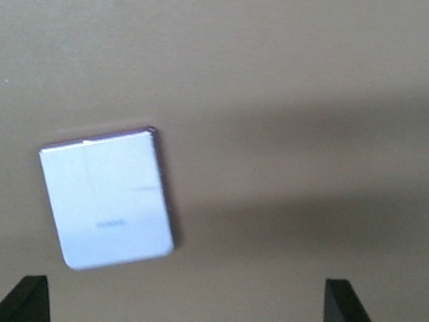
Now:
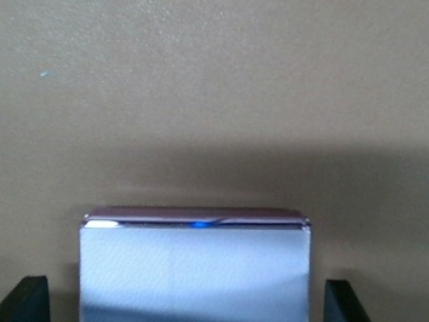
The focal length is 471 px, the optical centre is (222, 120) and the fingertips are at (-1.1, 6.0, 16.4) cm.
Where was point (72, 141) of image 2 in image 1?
[32, 121]
